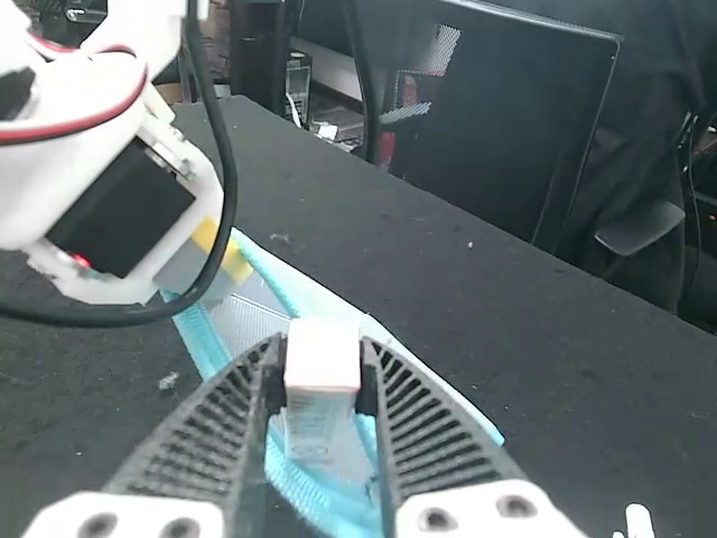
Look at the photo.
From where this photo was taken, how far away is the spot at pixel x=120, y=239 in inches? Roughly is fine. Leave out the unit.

6

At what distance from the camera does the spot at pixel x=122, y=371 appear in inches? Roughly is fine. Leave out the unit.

12

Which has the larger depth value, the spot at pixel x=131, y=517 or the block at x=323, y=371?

block at x=323, y=371

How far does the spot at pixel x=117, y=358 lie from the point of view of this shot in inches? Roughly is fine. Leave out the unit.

13

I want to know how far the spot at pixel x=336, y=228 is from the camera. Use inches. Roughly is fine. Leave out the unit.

18

